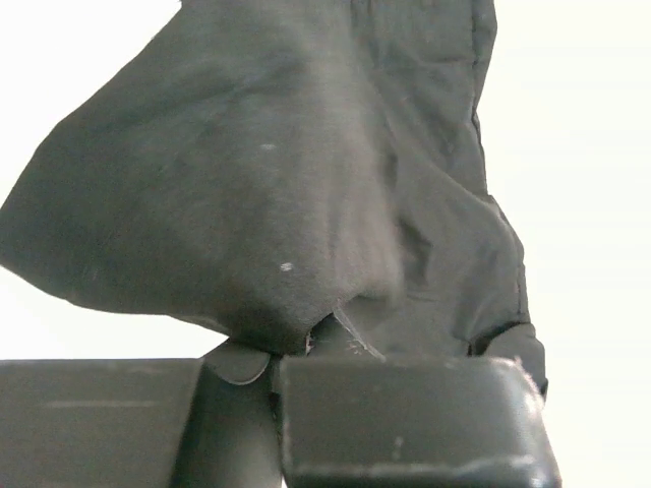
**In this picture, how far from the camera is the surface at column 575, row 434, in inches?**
Somewhere near 26.1 in.

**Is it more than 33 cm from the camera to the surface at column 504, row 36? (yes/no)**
yes

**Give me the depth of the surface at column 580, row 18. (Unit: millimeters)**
Maybe 443 mm.

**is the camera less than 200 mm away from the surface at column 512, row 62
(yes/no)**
no

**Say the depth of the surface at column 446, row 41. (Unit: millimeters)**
The depth is 368 mm.

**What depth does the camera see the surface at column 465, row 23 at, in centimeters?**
Estimated at 37.8 cm.

